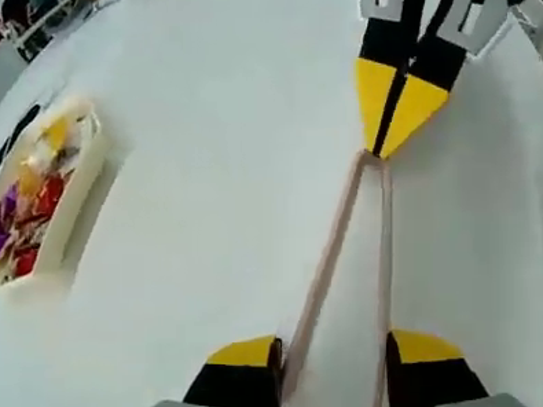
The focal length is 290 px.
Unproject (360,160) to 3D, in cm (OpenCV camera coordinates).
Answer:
(5.1, -2.5, 16.2)

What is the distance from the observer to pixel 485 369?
0.093 meters

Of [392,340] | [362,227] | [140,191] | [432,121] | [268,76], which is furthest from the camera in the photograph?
[268,76]

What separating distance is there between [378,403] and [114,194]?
0.694 feet

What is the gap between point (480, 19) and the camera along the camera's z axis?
0.272ft

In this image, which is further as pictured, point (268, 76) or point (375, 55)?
point (268, 76)

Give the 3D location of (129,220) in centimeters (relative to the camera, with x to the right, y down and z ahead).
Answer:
(-9.7, 1.2, 18.1)

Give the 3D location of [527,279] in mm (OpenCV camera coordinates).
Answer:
(132, 42, 105)

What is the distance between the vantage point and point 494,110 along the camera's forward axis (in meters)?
0.158

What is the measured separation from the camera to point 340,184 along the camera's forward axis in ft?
0.518

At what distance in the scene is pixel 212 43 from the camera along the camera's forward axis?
26.9cm

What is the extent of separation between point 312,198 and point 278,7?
26.1 cm

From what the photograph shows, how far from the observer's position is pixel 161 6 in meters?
0.397

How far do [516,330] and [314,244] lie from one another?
0.386 feet

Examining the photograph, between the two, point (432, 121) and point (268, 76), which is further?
point (268, 76)

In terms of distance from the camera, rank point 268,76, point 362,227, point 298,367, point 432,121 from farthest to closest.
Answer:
1. point 268,76
2. point 432,121
3. point 362,227
4. point 298,367

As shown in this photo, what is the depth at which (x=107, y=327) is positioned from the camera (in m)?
0.149

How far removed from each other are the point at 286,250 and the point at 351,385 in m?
0.074

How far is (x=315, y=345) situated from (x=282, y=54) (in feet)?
0.736

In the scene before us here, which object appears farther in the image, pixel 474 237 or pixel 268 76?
pixel 268 76

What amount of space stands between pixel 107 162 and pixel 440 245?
24.7 centimetres

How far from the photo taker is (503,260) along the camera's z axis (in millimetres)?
114

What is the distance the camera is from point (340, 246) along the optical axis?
0.141m
